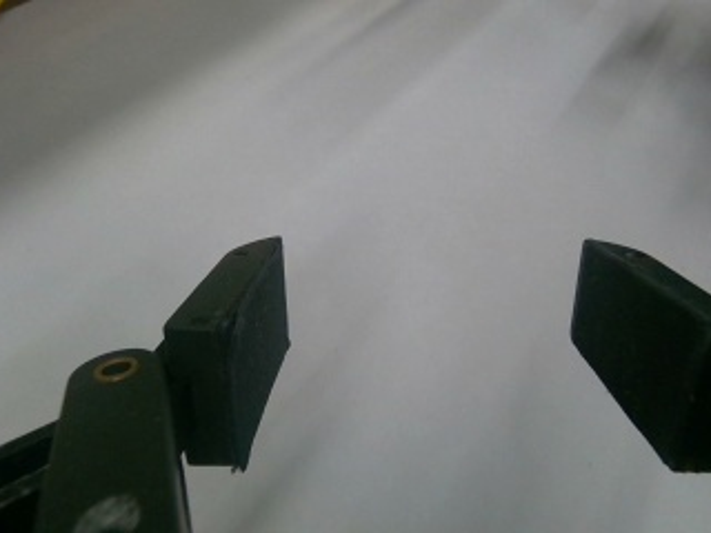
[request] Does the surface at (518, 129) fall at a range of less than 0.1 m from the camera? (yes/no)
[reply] No
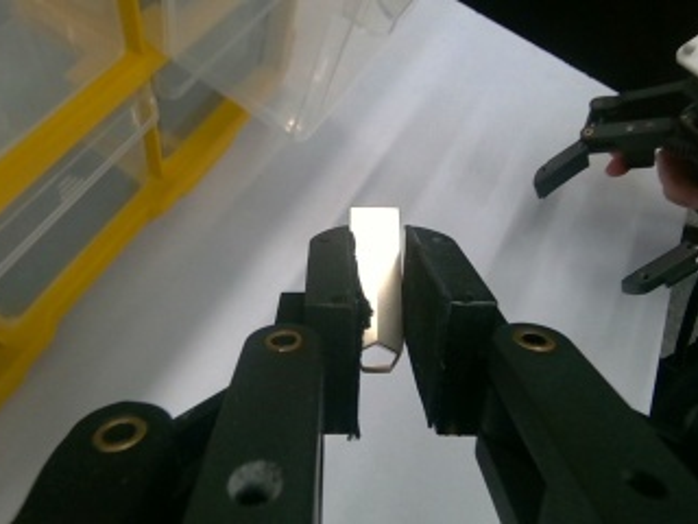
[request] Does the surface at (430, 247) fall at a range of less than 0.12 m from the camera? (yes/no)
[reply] Yes
